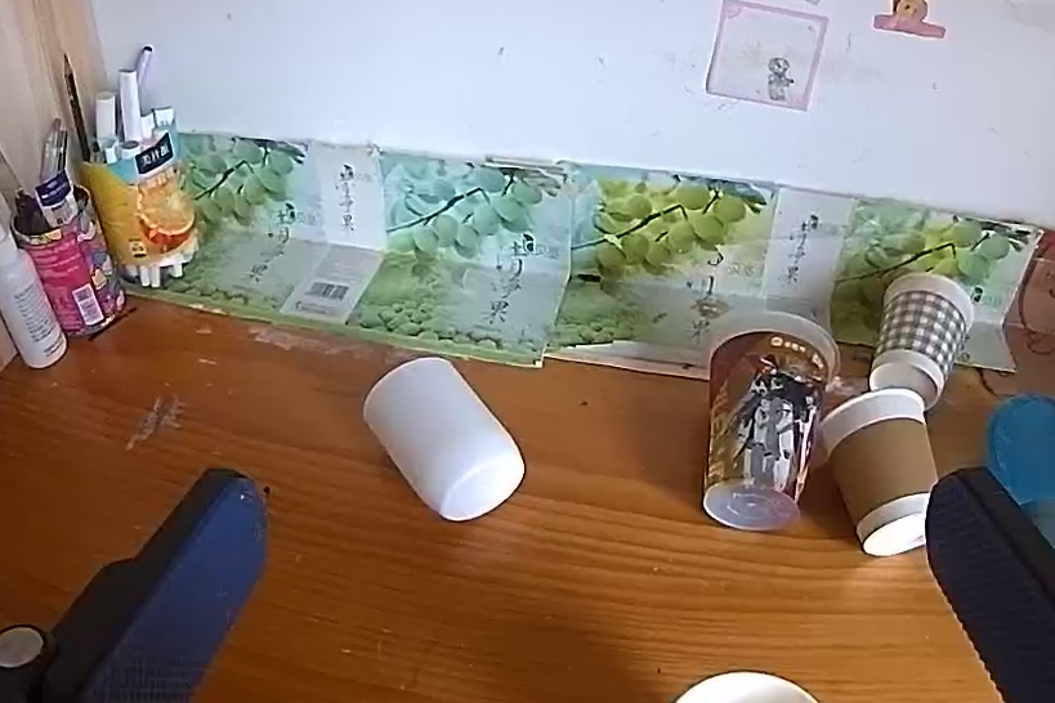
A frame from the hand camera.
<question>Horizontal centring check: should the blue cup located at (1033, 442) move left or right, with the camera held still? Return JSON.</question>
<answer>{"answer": "left"}</answer>
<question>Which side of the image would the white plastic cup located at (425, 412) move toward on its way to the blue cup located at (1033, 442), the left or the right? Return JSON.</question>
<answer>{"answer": "right"}</answer>
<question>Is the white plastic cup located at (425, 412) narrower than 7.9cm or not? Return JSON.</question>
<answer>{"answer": true}</answer>
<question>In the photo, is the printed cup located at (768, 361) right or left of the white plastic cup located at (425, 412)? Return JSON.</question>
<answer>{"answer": "right"}</answer>
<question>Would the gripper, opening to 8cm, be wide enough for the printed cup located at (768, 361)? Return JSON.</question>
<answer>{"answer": true}</answer>
